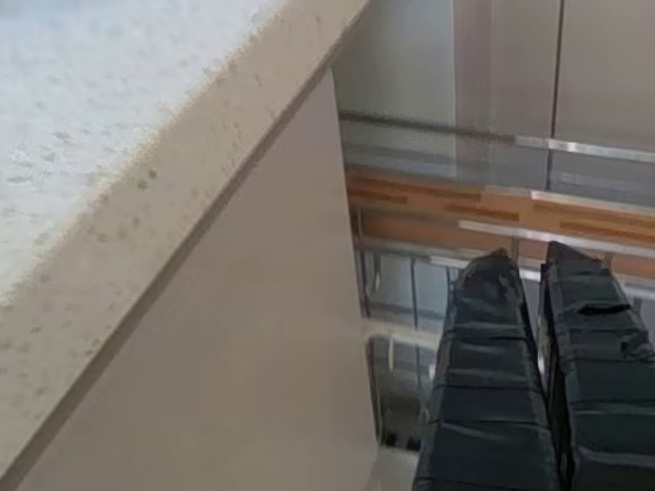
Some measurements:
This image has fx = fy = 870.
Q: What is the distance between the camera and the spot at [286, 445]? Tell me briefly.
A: 476 mm, roughly.
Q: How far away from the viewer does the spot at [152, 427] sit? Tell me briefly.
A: 335 mm from the camera.
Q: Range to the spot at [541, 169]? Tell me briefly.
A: About 867 mm.
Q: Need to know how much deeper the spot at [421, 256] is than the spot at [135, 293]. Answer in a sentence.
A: The spot at [421, 256] is farther by 398 mm.
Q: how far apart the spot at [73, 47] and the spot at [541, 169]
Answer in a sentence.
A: I get 628 mm.
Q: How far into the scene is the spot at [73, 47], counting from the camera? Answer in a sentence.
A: Its depth is about 316 mm.
